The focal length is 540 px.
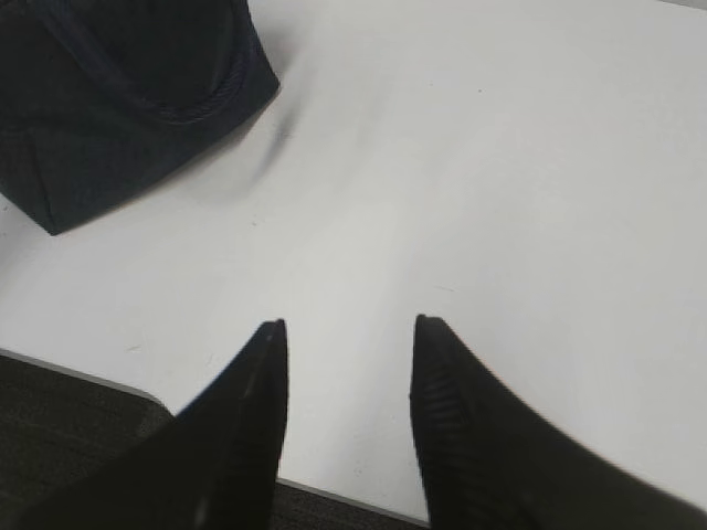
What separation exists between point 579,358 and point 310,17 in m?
0.453

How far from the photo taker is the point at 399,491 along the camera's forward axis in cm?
33.0

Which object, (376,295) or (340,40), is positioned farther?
(340,40)

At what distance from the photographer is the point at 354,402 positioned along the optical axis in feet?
1.182

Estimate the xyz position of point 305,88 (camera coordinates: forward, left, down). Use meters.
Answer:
(0.539, 0.050, -0.155)

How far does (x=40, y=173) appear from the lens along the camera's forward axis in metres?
0.390

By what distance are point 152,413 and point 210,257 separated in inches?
4.79

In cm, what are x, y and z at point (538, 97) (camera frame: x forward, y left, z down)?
(54.9, -18.4, -14.8)

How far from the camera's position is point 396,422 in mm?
354

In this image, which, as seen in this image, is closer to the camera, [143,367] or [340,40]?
[143,367]

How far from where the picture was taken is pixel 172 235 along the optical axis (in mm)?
430

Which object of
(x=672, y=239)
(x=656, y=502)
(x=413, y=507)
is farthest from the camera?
(x=672, y=239)

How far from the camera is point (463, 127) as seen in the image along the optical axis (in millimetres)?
519

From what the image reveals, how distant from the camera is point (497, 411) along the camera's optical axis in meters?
0.086

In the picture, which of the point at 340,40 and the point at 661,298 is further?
the point at 340,40

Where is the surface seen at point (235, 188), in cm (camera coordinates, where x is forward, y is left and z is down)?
(46.2, 10.2, -4.8)

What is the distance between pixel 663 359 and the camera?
387 mm

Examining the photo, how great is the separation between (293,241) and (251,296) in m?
0.058

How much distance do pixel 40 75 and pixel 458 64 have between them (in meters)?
0.392

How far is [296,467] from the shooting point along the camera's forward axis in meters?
0.335

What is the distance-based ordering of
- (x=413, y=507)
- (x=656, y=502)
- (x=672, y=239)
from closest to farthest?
(x=656, y=502) < (x=413, y=507) < (x=672, y=239)

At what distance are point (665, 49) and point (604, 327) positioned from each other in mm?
381

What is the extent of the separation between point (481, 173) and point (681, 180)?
0.180 meters
